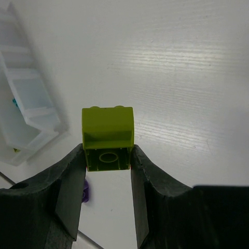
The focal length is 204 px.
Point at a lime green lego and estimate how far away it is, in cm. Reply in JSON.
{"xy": [107, 137], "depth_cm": 12.6}
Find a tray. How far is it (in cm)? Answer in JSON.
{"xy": [9, 104], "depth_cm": 49.5}
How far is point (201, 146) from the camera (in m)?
0.273
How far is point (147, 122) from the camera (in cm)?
31.8
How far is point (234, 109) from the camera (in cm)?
24.0
